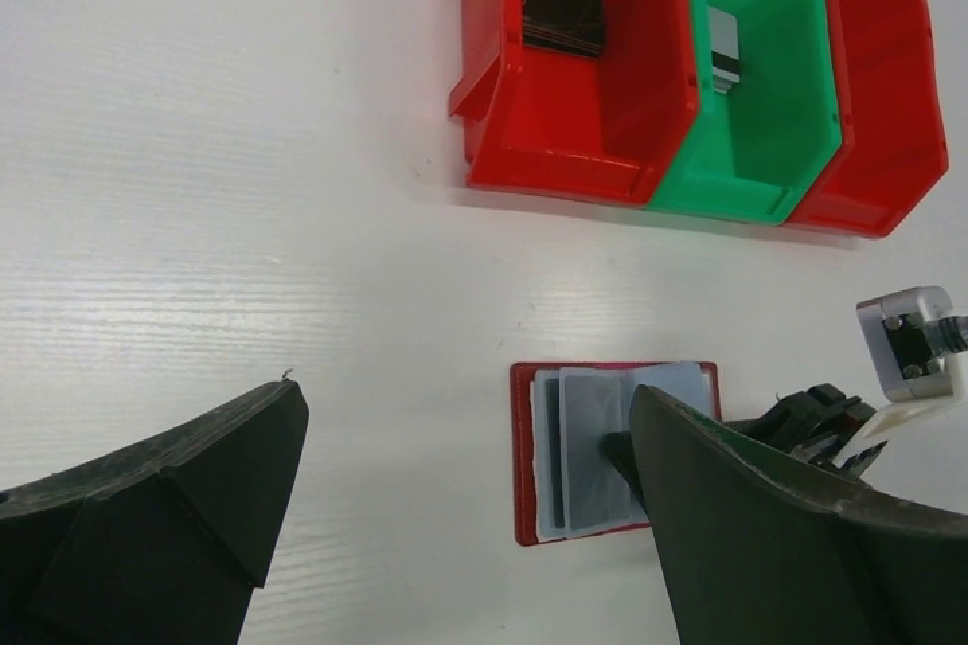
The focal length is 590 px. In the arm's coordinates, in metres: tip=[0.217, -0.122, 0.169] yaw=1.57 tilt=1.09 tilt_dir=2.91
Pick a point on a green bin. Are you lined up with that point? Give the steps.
Green bin: pixel (762, 140)
Spot straight below the gripper: (346, 404)
Offset right in the image ≈ 0.281 m
Offset up in the image ≈ 0.191 m
Image right, in the arm's axes = (cos(yaw), sin(yaw)) = (cos(1.57), sin(1.57)) = (0.001, 1.000)
Image up, in the arm's axes = (-sin(yaw), cos(yaw)) = (-1.000, 0.001)
Move = offset right × image right + offset up × image up = 0.281 × (0.001, 1.000) + 0.191 × (-1.000, 0.001) = (-0.191, 0.281) m
Goal = tip + move = (0.217, -0.122) + (-0.191, 0.281) = (0.026, 0.159) m
Distance to move = √((-0.191)² + 0.281²) = 0.340 m
Lined up (within 0.02 m)? 0.340 ≥ 0.02, so no
